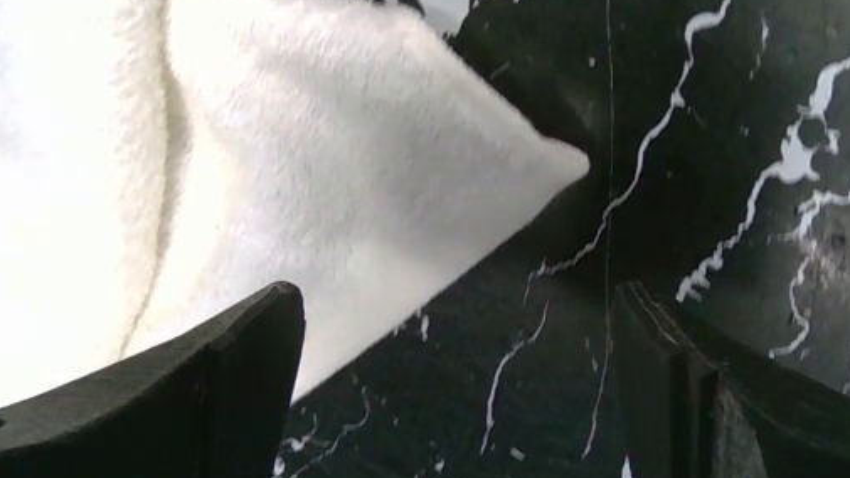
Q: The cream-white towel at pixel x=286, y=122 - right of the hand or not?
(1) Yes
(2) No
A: 2
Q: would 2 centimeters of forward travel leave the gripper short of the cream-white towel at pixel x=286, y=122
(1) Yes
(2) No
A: 1
